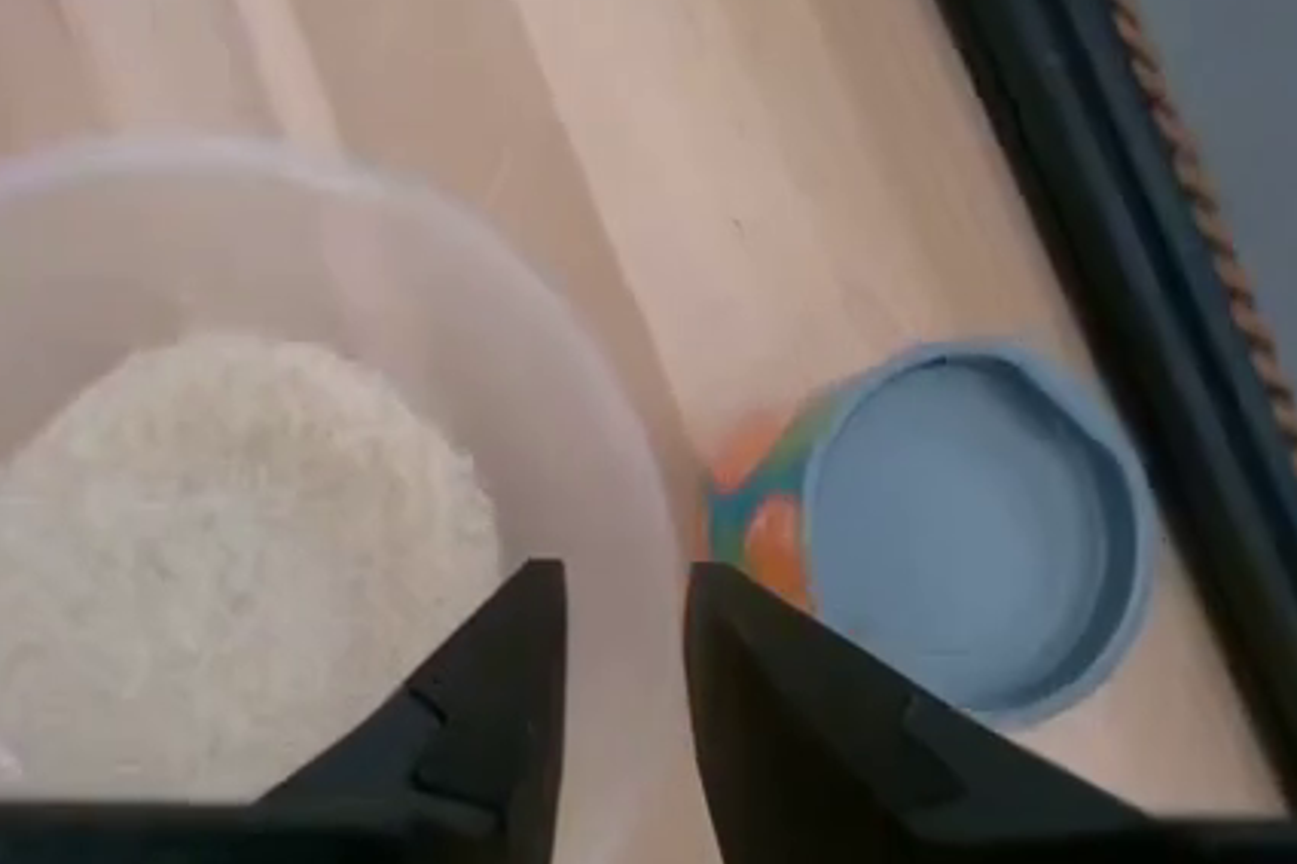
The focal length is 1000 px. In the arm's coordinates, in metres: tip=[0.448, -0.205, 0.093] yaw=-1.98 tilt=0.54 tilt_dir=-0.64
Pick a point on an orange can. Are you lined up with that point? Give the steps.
Orange can: at (975, 526)
Where the gripper would land: (510, 621)
Error right in the picture: about 0.072 m
Error up in the picture: about 0.017 m
Picture right, in the arm's axes = (cos(yaw), sin(yaw)) = (cos(-1.98), sin(-1.98)) = (-0.398, -0.917)
Picture up, in the arm's axes = (-sin(yaw), cos(yaw)) = (0.917, -0.398)
Move = error right * picture right + error up * picture up = 0.072 * (-0.398, -0.917) + 0.017 * (0.917, -0.398) = (-0.013, -0.073) m
Goal = tip + move = (0.448, -0.205) + (-0.013, -0.073) = (0.435, -0.278) m
Distance to move = sqrt((-0.013)^2 + (-0.073)^2) = 0.074 m
Lined up (within 0.02 m)? 0.074 >= 0.02, so no
